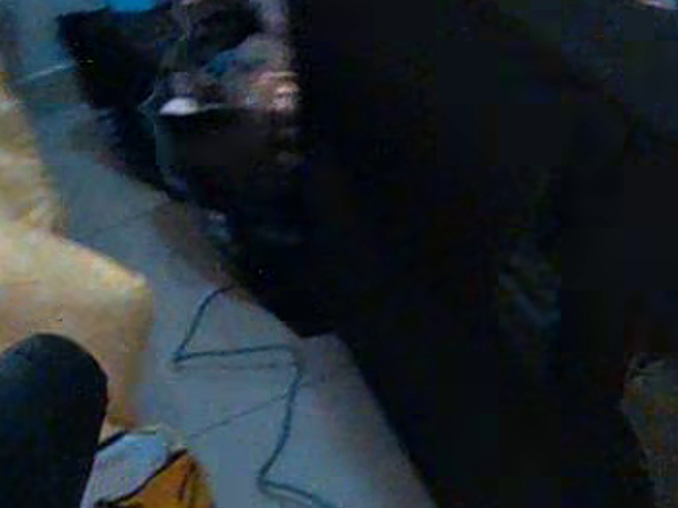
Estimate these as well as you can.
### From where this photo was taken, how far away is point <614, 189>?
around 417 mm

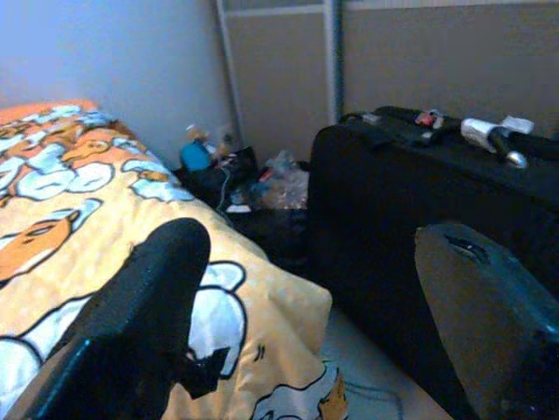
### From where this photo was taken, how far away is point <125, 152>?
around 801 mm

